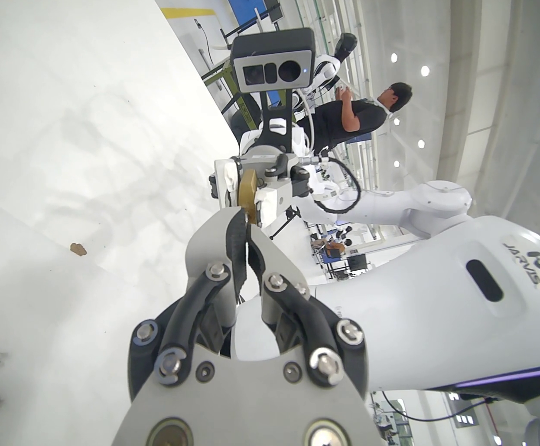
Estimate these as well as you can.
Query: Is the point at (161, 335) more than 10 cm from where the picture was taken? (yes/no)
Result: no
